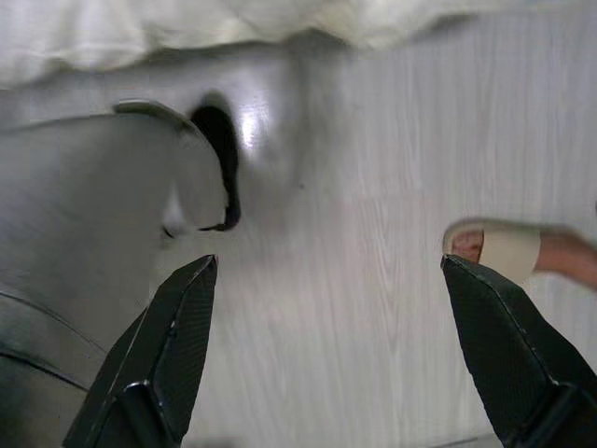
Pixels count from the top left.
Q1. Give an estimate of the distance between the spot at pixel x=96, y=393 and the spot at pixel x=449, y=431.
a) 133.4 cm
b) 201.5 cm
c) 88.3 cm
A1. c

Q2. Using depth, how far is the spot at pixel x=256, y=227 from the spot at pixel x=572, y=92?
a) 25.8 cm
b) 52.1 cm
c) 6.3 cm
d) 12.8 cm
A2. b

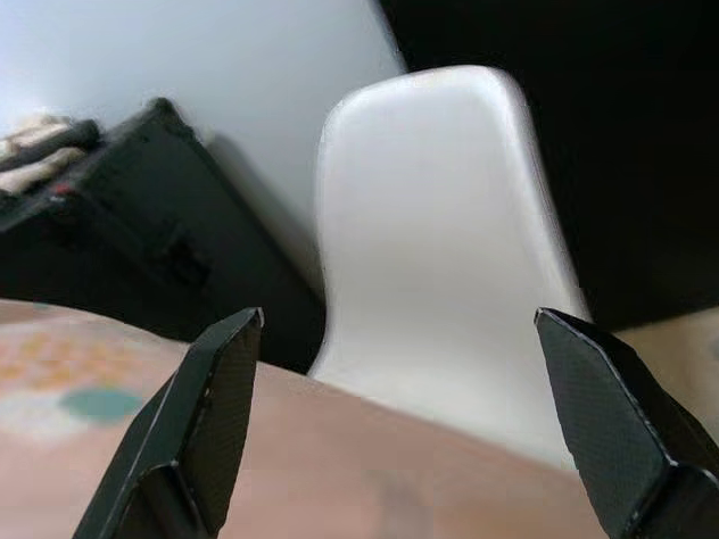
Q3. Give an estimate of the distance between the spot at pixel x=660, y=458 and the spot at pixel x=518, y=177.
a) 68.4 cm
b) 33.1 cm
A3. b

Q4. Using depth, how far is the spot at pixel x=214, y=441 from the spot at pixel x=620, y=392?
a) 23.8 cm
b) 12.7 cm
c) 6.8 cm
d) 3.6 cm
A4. c

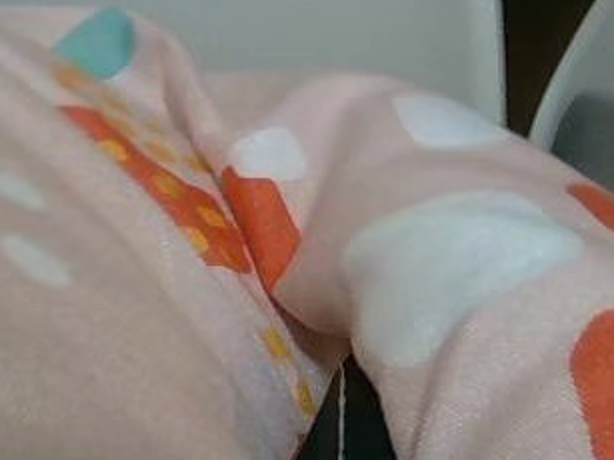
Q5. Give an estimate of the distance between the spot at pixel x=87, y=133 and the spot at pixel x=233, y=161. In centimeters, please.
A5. 2.4 cm

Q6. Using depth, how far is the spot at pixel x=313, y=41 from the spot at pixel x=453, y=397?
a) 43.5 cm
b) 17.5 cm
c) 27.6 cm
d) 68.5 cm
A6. a

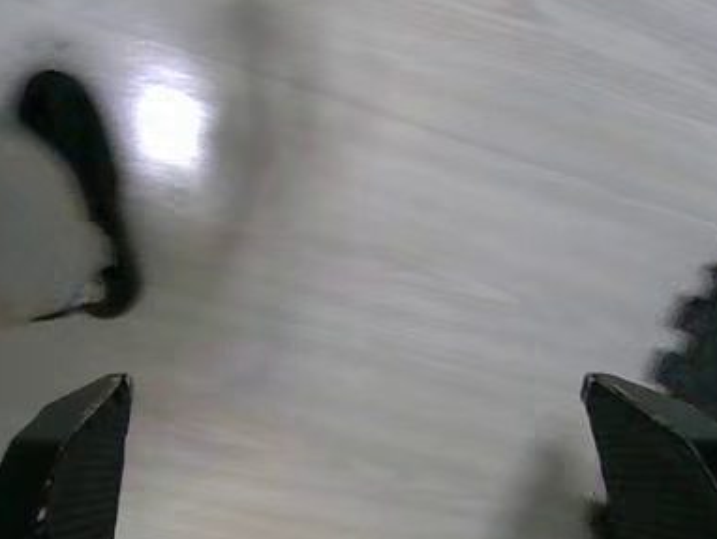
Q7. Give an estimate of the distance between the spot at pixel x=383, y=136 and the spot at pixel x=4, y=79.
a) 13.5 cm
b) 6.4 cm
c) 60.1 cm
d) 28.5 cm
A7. d

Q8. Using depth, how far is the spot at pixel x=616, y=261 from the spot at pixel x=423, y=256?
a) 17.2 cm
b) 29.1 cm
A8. a

